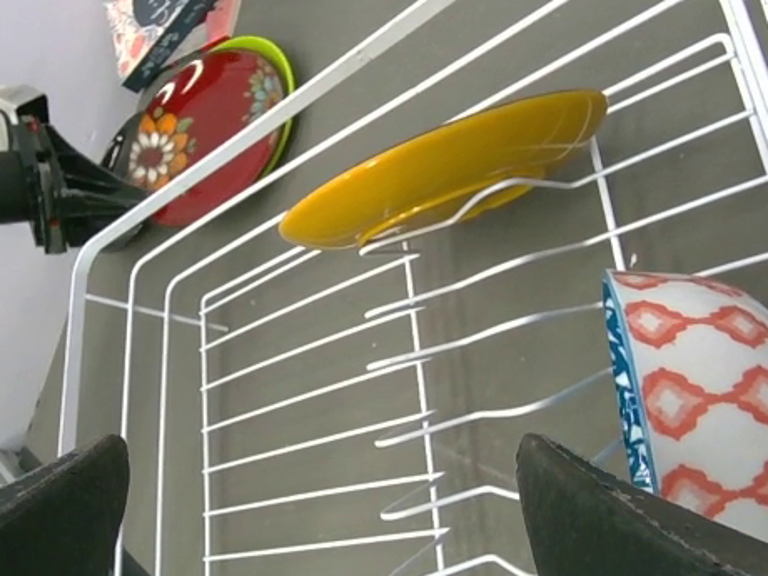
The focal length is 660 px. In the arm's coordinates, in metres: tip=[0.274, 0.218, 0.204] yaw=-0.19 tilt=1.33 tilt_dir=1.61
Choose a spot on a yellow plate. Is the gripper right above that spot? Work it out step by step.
Yellow plate: at (418, 182)
Where the gripper would land: (620, 523)
Error right in the image ≈ -0.014 m
Error up in the image ≈ 0.116 m
Image right, in the arm's axes = (cos(yaw), sin(yaw)) = (cos(-0.19), sin(-0.19)) = (0.982, -0.189)
Image up, in the arm's axes = (-sin(yaw), cos(yaw)) = (0.189, 0.982)
Move = error right × image right + error up × image up = -0.014 × (0.982, -0.189) + 0.116 × (0.189, 0.982) = (0.008, 0.117) m
New position = tip + move = (0.274, 0.218) + (0.008, 0.117) = (0.282, 0.335) m
Distance to move = √(0.008² + 0.117²) = 0.117 m
Lined up (within 0.02 m)? 0.117 ≥ 0.02, so no
